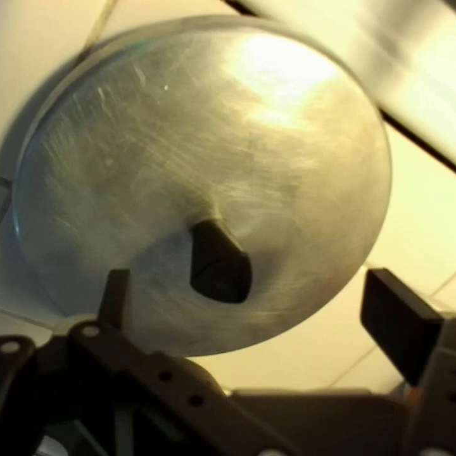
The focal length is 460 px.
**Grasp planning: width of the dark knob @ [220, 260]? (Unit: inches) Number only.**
0.8

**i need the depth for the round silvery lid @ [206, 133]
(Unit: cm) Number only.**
16.5

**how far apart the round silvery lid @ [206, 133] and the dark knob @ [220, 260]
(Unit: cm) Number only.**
4.5

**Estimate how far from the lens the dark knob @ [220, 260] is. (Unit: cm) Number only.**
15.7

